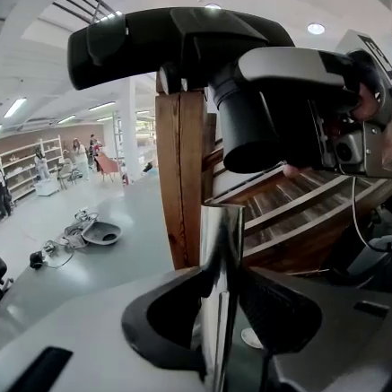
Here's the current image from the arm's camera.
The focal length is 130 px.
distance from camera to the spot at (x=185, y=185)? 19.2 in
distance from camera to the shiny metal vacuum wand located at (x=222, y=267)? 3.2 in
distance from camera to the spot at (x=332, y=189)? 17.2 in
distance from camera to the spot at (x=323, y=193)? 18.0 in
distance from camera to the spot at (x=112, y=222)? 73.0 in
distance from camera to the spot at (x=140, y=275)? 41.4 in
